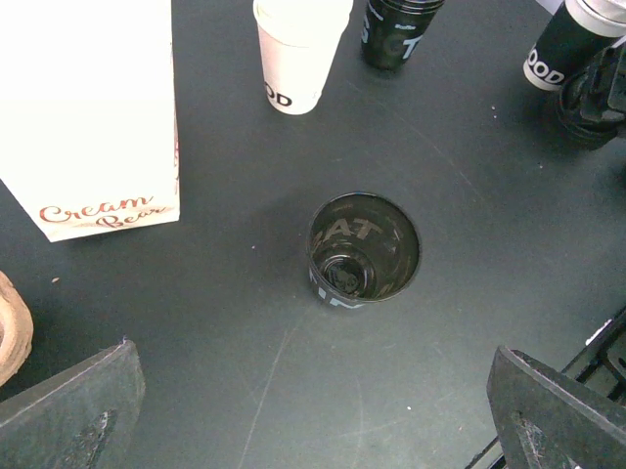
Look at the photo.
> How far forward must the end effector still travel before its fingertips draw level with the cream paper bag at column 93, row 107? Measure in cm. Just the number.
15.6
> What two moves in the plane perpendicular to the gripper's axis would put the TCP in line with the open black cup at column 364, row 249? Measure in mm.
right: 43 / down: 96
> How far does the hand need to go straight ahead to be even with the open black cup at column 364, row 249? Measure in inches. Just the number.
9.9
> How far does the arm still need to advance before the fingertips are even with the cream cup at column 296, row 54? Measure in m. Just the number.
0.316
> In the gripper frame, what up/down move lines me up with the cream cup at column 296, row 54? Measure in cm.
up: 7.2
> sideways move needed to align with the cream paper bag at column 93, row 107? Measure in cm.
left: 13.0
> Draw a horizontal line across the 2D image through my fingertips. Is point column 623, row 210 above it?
yes
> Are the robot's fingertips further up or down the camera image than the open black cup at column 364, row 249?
down
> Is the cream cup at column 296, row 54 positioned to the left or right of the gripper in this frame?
left
